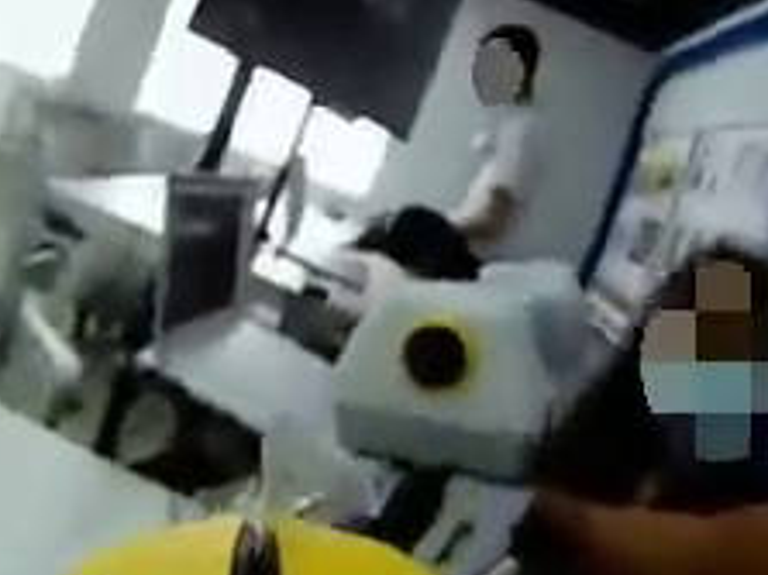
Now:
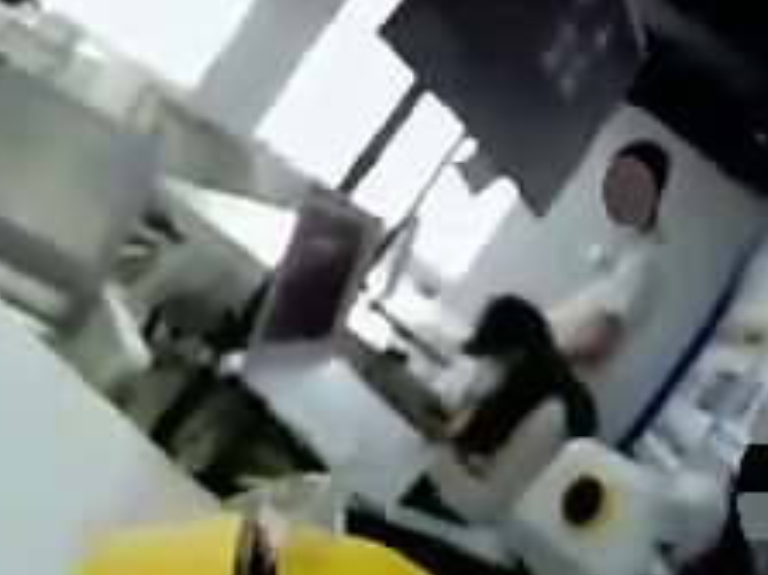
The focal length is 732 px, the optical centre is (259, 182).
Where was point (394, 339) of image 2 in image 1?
[307, 277]
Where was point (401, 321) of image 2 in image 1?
[309, 260]
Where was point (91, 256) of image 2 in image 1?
[2, 282]
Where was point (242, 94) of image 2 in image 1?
[114, 67]
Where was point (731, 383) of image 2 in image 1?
[655, 231]
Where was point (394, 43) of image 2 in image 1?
[209, 33]
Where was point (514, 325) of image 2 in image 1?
[419, 233]
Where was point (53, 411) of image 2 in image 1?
out of view
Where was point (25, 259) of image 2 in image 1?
out of view
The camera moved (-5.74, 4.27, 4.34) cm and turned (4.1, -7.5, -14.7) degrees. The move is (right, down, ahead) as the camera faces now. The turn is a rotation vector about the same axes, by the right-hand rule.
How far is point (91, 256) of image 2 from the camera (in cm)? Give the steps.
Match in image 1: (2, 282)
Lens distortion: too large to triangulate
Depth ≈ 155.8 cm
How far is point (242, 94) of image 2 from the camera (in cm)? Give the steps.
Match in image 1: (114, 67)
Lens distortion: small
Without the rotation = (114, 67) rotated by (-4.1, 7.5, 14.7) degrees = (238, 101)
Disparity in y = 101 - 94 = 7 px, too small to triangulate
Depth ≈ 507.5 cm
